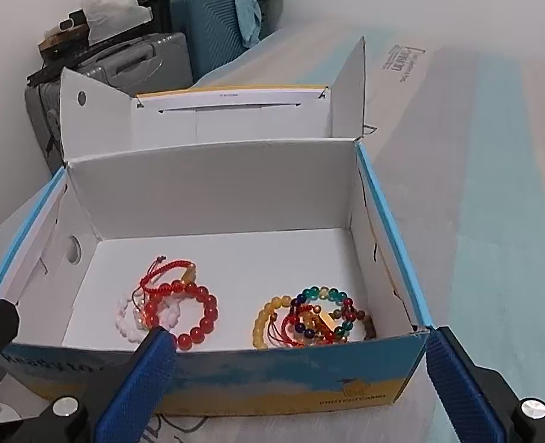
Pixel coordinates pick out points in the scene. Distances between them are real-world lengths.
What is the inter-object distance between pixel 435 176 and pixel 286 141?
27.9cm

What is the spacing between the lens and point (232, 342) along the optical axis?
320 millimetres

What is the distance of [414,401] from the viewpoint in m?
0.26

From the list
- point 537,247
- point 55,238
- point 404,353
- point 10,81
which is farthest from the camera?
point 10,81

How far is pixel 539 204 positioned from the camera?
1.470 feet

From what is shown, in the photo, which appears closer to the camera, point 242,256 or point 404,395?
point 404,395

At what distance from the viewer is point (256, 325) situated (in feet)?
1.08

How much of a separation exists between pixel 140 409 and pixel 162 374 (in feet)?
0.06

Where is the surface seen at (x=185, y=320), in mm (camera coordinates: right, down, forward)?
(-87, 96, 340)

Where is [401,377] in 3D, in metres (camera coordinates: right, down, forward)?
(0.089, 0.109, 0.227)

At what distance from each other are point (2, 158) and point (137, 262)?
726 mm

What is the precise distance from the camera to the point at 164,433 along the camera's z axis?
273mm

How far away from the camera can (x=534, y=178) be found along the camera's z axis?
19.80 inches

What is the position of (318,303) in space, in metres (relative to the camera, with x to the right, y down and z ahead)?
(0.043, 0.077, 0.336)

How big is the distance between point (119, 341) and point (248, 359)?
0.628 ft

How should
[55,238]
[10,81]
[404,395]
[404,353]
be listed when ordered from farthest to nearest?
[10,81] > [55,238] > [404,395] > [404,353]

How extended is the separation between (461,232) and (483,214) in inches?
2.51

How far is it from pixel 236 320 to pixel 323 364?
149mm

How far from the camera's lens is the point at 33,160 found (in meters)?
0.87

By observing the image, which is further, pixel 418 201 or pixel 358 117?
pixel 418 201

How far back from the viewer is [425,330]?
0.19m

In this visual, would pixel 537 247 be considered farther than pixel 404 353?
Yes

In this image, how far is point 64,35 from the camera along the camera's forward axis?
73.0 centimetres
